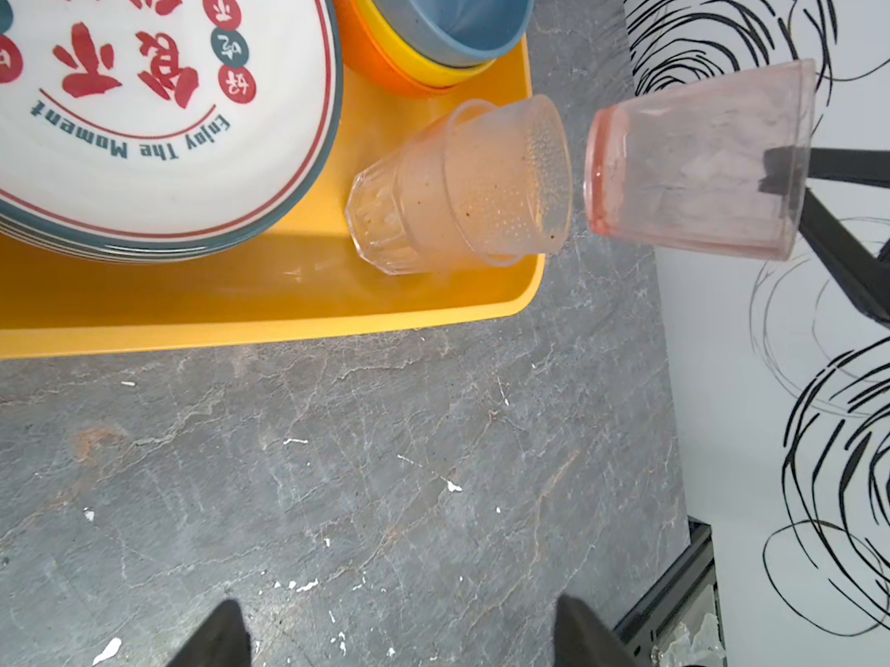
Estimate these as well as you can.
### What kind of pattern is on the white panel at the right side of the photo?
It has black and grey scribbled loops and curved strokes.

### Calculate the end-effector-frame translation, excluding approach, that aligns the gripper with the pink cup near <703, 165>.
right: 12.5 cm / up: 4.3 cm

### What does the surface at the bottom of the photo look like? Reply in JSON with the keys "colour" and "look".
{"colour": "grey", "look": "stone-like with veins"}

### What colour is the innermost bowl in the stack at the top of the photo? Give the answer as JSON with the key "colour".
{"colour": "blue"}

